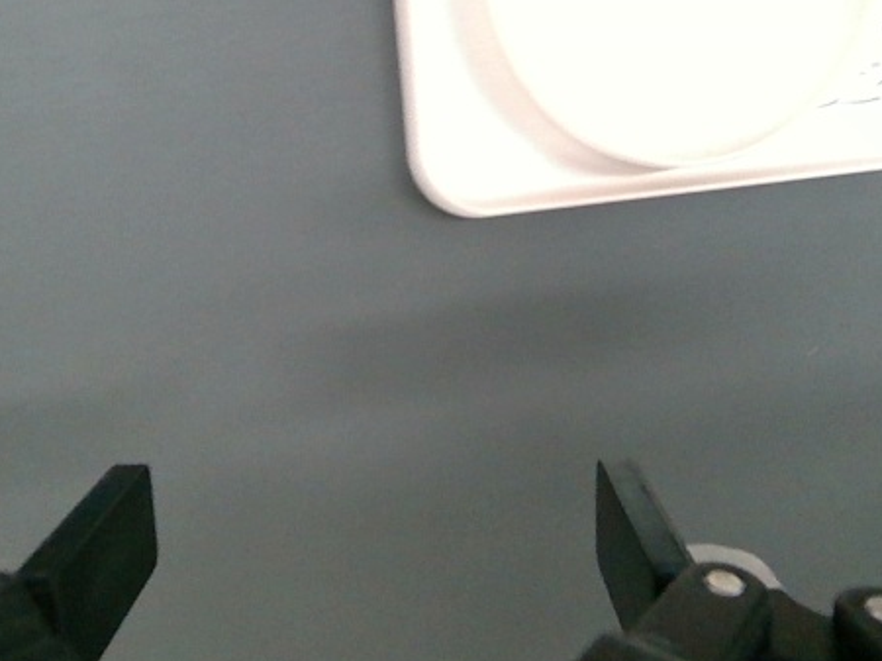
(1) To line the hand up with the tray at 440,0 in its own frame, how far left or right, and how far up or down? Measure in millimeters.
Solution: right 17; up 151
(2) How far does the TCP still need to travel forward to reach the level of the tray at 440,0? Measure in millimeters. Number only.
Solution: 212
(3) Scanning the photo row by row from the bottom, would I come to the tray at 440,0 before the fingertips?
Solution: no
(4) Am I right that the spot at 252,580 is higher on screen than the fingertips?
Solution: no
